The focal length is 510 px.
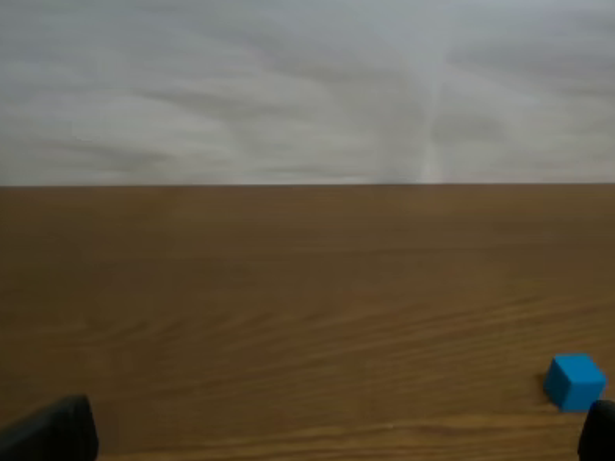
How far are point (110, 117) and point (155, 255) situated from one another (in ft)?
0.650

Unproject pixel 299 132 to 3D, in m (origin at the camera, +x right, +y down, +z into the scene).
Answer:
(-0.009, -0.119, 0.622)

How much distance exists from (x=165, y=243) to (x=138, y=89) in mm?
188

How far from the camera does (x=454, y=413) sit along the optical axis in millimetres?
327

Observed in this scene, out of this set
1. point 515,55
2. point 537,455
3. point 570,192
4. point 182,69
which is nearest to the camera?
point 537,455

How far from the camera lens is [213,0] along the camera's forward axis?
54.2cm

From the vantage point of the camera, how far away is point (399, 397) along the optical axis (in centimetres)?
33.7

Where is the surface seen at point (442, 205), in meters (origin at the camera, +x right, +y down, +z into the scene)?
(0.166, -0.030, 0.618)

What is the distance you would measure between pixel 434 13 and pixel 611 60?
0.247 metres

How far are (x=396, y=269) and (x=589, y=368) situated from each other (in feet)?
0.628

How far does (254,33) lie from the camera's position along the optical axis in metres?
0.562

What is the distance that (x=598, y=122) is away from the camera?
668mm

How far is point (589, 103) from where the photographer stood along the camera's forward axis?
652 millimetres

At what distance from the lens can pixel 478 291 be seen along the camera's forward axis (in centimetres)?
45.4

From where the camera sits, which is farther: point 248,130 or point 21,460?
point 248,130

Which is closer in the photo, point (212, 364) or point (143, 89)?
point (212, 364)

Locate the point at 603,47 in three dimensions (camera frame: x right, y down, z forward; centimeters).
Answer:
(36.8, -22.8, 61.7)

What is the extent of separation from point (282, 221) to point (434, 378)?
26.1cm

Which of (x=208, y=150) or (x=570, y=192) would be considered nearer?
(x=208, y=150)

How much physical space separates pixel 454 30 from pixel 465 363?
400 mm

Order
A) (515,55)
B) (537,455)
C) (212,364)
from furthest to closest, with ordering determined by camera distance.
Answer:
(515,55) > (212,364) > (537,455)

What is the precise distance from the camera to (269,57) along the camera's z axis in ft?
1.890

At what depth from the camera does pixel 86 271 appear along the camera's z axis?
45.4 cm
